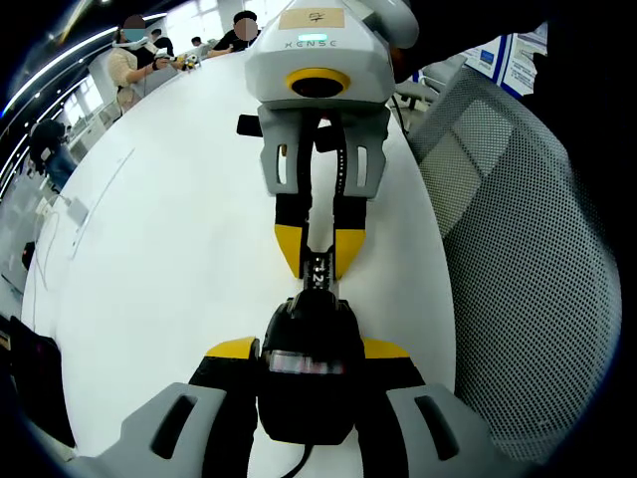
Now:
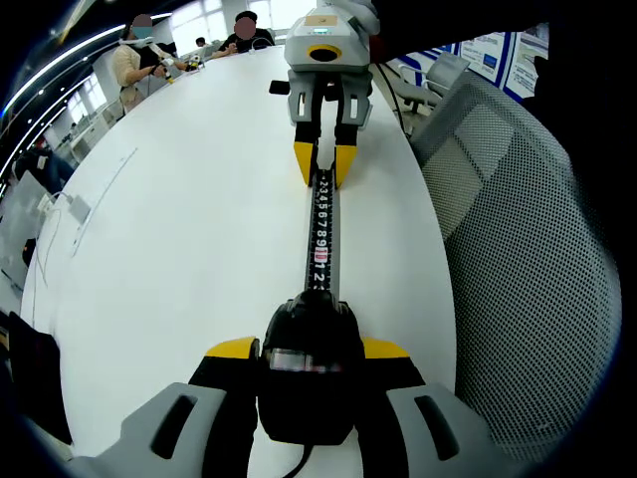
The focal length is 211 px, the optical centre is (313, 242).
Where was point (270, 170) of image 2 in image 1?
hidden
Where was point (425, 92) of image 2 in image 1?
[422, 88]
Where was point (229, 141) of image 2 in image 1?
[225, 142]
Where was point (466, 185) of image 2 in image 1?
[464, 181]
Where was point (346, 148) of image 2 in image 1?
moved
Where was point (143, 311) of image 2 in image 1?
[143, 314]
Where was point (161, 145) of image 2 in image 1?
[158, 147]
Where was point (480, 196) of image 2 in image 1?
[478, 192]
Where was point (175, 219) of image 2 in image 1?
[172, 221]
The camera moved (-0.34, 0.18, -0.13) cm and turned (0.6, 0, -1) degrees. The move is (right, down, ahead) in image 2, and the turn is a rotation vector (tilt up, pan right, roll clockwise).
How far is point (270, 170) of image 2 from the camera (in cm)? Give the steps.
Match in image 1: hidden, so can't triangulate
Depth ~ 25.3 cm
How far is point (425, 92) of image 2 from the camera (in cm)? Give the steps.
Match in image 1: (422, 88)
Lens distortion: too large to triangulate
Depth ~ 126.3 cm
